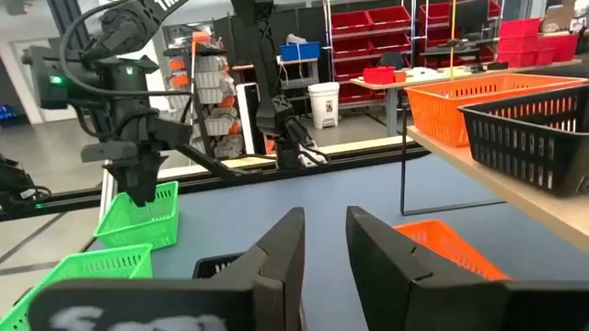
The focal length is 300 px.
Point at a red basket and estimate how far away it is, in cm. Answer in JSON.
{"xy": [391, 17], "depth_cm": 352.7}
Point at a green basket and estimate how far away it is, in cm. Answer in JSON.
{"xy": [135, 225], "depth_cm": 40.7}
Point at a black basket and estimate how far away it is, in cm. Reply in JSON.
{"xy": [528, 130], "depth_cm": 19.9}
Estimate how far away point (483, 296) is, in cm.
3.9
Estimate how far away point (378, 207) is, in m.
0.482
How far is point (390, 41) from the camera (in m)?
3.590
